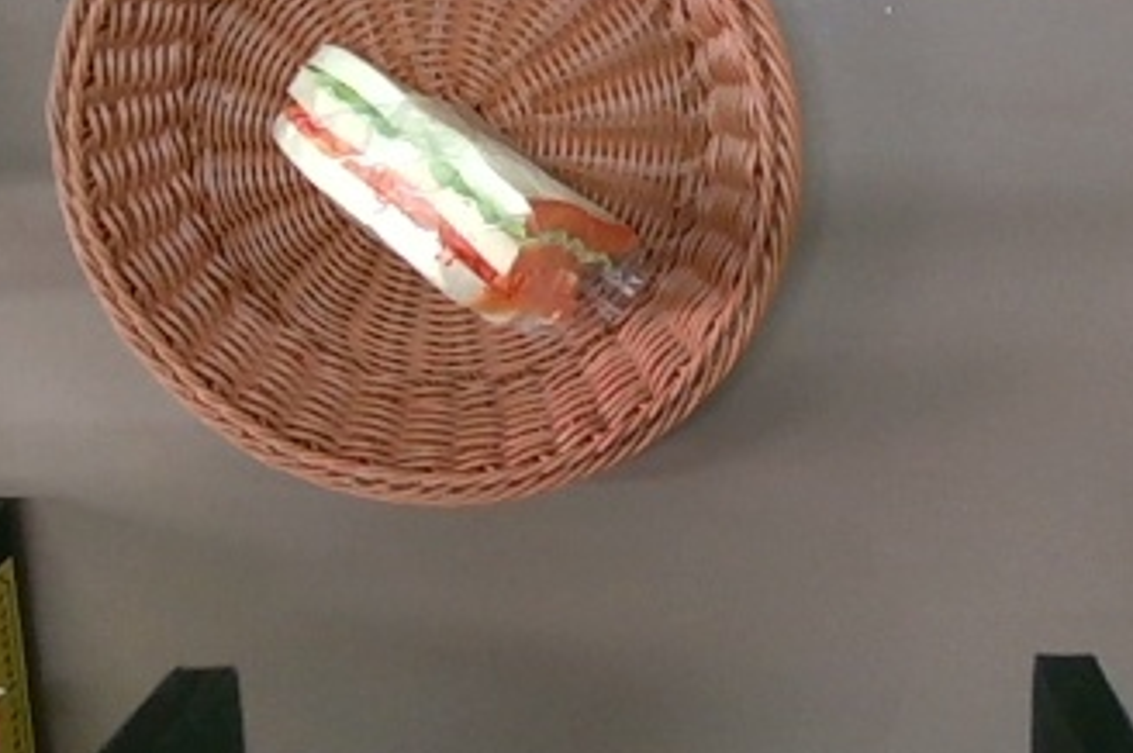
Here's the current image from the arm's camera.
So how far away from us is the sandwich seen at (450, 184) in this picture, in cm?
About 48.3cm
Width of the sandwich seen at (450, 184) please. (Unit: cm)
About 5.4cm
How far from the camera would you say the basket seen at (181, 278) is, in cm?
About 56.1cm
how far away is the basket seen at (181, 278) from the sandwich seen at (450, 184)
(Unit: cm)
About 15.6cm
